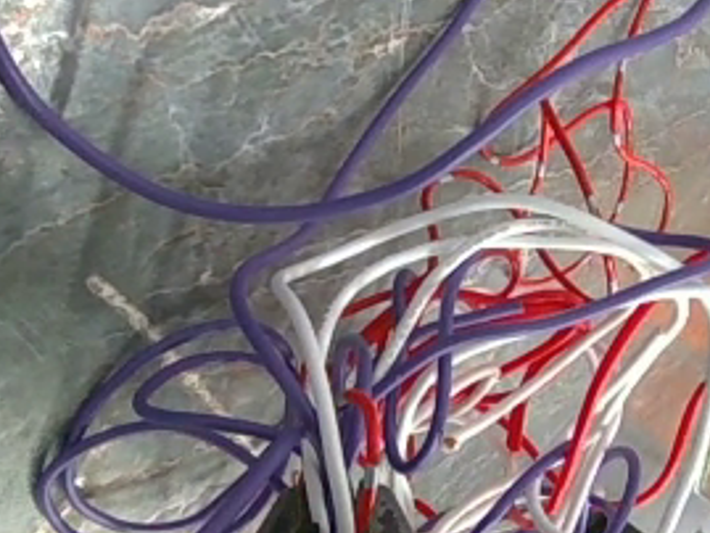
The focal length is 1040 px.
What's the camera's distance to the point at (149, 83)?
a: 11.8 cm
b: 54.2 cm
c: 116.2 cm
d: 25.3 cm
a: 11.8 cm
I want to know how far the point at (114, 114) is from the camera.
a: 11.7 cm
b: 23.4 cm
a: 11.7 cm
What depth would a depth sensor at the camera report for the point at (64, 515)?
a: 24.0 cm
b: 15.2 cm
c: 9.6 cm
b: 15.2 cm
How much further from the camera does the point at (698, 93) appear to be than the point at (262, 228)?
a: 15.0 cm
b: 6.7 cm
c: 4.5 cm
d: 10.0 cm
d: 10.0 cm
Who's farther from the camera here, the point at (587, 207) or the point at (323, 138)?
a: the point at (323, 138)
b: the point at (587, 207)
b: the point at (587, 207)
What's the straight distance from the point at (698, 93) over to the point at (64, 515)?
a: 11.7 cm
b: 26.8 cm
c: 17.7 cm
c: 17.7 cm
